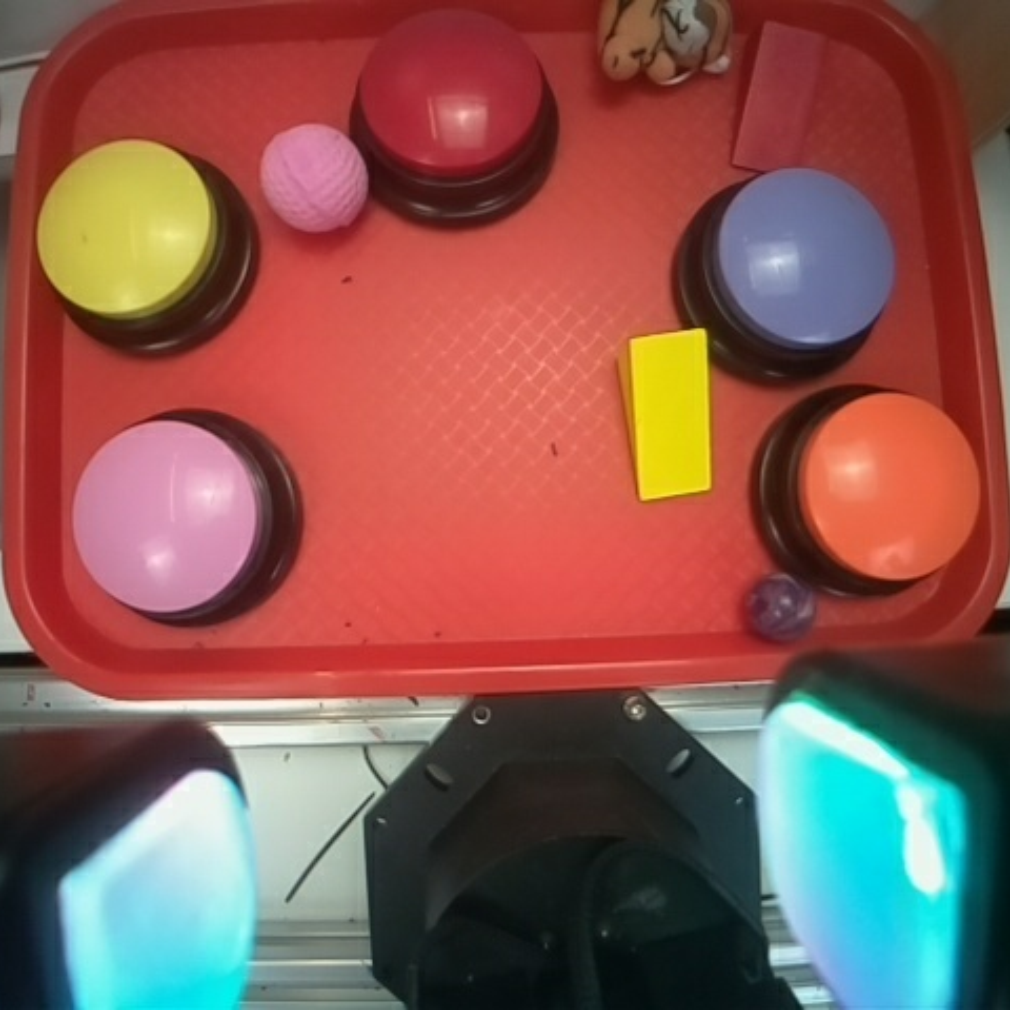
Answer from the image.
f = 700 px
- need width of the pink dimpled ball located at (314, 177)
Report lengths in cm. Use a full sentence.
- The breadth of the pink dimpled ball located at (314, 177) is about 4.1 cm.
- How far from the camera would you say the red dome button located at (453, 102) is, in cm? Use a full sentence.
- The red dome button located at (453, 102) appears at a camera distance of 25.8 cm.
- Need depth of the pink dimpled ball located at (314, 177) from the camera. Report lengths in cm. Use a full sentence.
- The pink dimpled ball located at (314, 177) appears at a camera distance of 25.9 cm.
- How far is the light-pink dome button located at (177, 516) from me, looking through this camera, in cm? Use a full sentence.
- The depth of the light-pink dome button located at (177, 516) is 24.3 cm.
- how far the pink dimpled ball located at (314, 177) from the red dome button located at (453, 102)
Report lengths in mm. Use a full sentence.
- The red dome button located at (453, 102) lies at a distance from the pink dimpled ball located at (314, 177) of about 60 mm.
